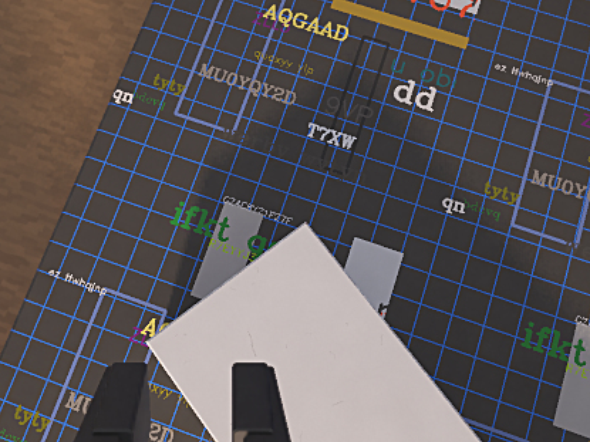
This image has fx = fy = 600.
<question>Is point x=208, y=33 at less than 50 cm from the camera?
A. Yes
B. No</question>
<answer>A.</answer>
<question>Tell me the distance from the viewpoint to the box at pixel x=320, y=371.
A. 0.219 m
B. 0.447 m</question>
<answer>A.</answer>
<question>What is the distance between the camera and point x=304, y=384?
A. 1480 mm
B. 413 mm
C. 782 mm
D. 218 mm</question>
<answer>D.</answer>
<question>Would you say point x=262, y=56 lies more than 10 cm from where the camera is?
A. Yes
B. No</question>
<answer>A.</answer>
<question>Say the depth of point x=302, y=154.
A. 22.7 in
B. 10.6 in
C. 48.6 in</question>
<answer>B.</answer>
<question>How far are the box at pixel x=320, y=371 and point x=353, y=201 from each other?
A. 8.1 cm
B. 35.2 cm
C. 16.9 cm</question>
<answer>A.</answer>
